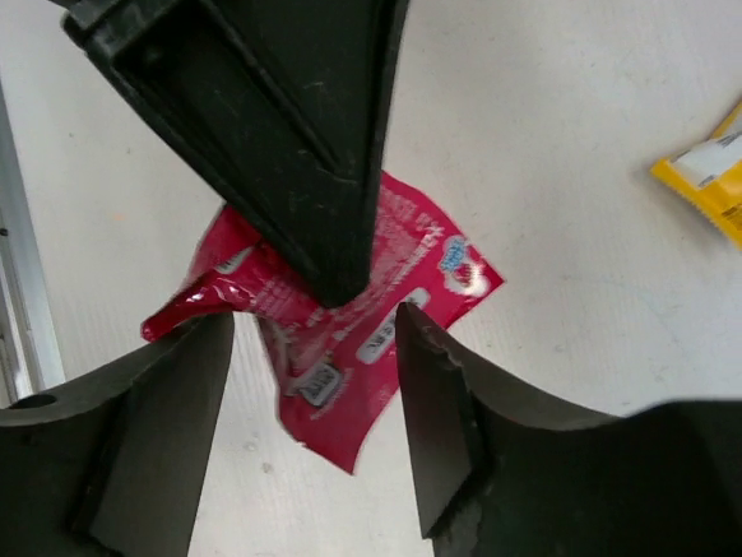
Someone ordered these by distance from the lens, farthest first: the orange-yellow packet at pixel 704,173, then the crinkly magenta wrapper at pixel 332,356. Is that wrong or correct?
correct
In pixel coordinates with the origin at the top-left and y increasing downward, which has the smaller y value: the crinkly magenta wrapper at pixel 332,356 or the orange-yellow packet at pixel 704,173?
the orange-yellow packet
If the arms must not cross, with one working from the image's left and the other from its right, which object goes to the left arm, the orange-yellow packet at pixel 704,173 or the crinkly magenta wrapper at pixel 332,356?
the crinkly magenta wrapper
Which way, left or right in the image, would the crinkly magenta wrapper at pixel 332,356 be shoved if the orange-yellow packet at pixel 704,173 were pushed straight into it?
left
